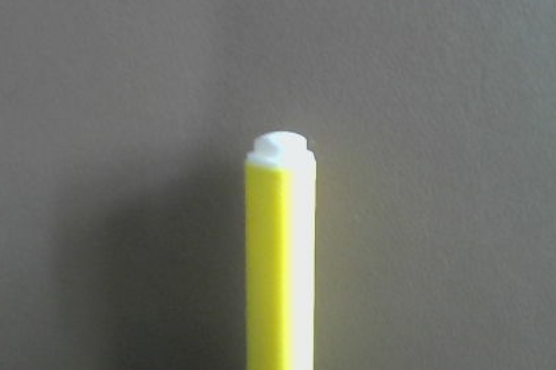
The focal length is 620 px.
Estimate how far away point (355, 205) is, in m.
0.153
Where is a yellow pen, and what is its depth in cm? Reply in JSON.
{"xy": [279, 165], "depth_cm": 13.2}
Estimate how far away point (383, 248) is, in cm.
15.3
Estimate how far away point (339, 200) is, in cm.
15.3
